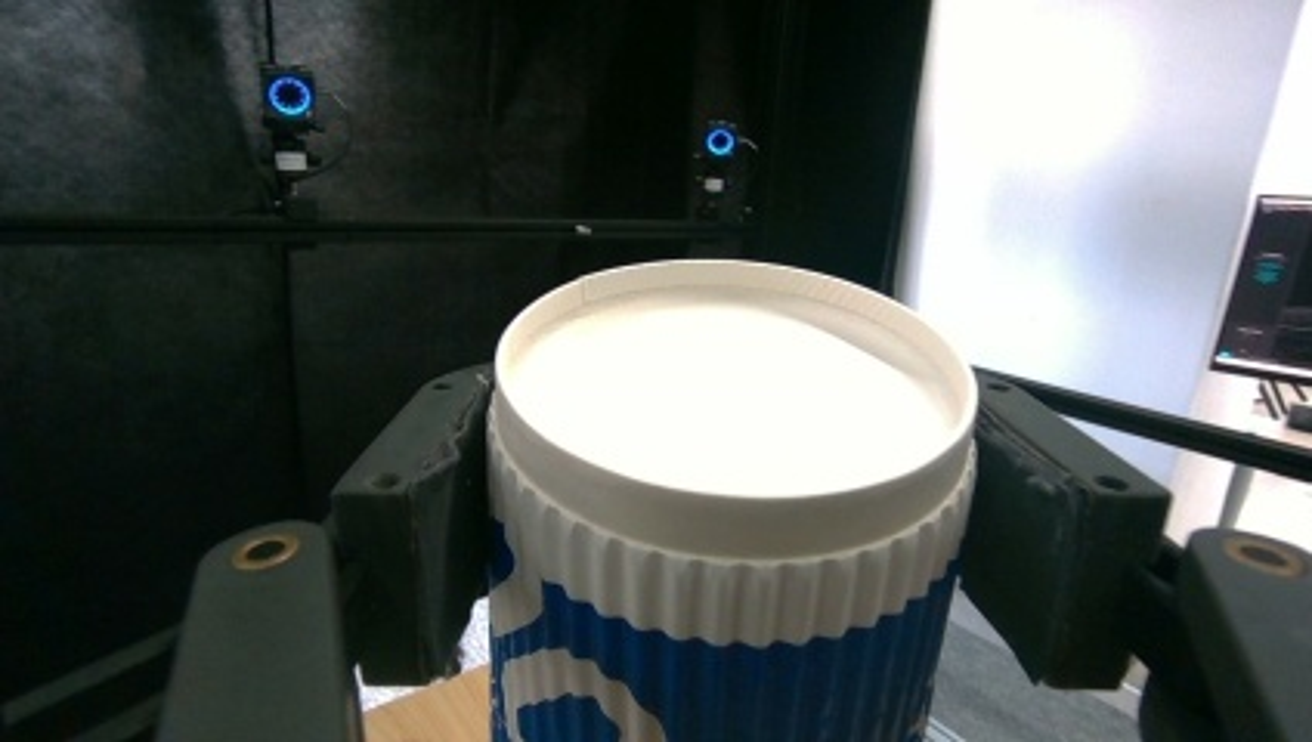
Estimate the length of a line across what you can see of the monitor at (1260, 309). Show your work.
Real size ≈ 35.3 cm
Opposite edges: (1260, 196), (1260, 375)
Apparent size = 375 − 196 = 179 px
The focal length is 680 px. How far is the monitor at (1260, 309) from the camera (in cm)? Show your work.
Distance = focal length × real size ÷ apparent size = 680 × 35.3 ÷ 179 = 134.1 cm
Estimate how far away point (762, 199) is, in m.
1.588
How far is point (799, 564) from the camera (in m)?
0.061
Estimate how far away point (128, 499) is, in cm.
107.1
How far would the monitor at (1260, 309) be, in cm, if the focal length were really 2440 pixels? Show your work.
Distance = focal length × real size ÷ apparent size = 2440 × 35.3 ÷ 179 = 481.2 cm
